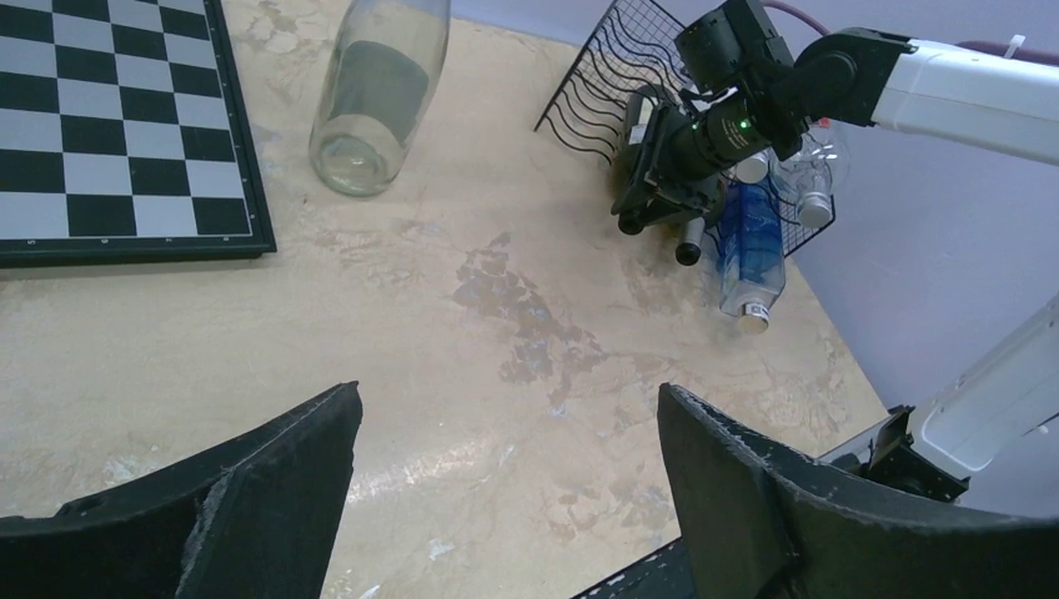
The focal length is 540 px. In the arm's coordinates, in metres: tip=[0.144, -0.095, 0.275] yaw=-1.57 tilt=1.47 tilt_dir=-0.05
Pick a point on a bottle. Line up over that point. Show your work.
Bottle: pixel (391, 43)
Spot straight below the gripper: (325, 555)
Error right in the picture ~ -0.053 m (measured parallel to the ground, though from here the point appears right of the landing spot)
Error up in the picture ~ 0.309 m
Picture right, in the arm's axes = (cos(yaw), sin(yaw)) = (cos(-1.57), sin(-1.57)) = (0.001, -1.000)
Picture up, in the arm's axes = (-sin(yaw), cos(yaw)) = (1.000, 0.001)
Move = error right * picture right + error up * picture up = -0.053 * (0.001, -1.000) + 0.309 * (1.000, 0.001) = (0.309, 0.053) m
Goal = tip + move = (0.144, -0.095) + (0.309, 0.053) = (0.453, -0.042) m
Length of the move = sqrt(0.309**2 + 0.053**2) = 0.314 m
Already lined up (within 0.02 m)? 0.314 >= 0.02, so no
